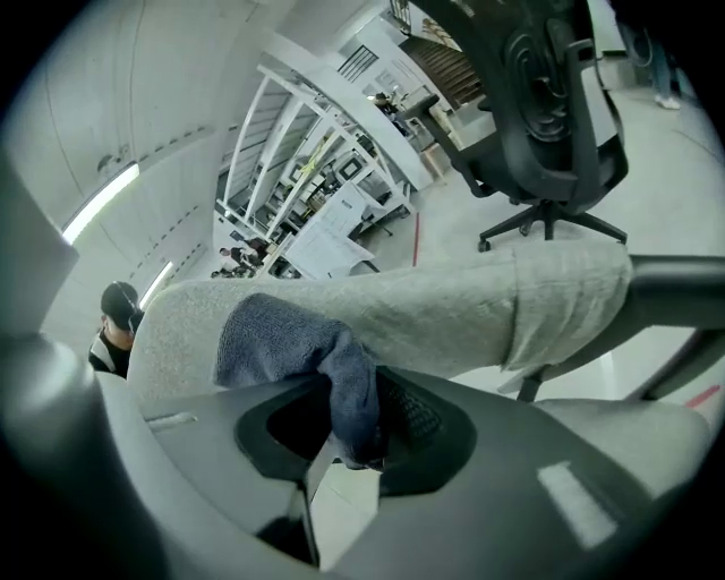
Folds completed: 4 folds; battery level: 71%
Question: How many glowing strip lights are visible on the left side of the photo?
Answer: Two strip lights

Question: what depth is the point at column 381, row 189 at
A rough figure will do.
Answer: About 1.9 m.

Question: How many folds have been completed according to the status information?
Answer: A total of 4 folds have been completed.

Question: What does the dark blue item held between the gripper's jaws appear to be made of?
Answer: Terry fabric

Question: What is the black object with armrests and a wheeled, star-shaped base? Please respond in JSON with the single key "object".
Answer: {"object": "office chair"}

Question: How far do you reckon the point at column 360, row 406 is from the point at column 387, row 227? A rough figure will do.
Answer: About 1.8 m.

Question: I wonder if the point at column 376, row 144 is further away from the camera than the dark blue terry cloth at column 286, row 339. Write 1 for yes and 0 for no.
Answer: 1

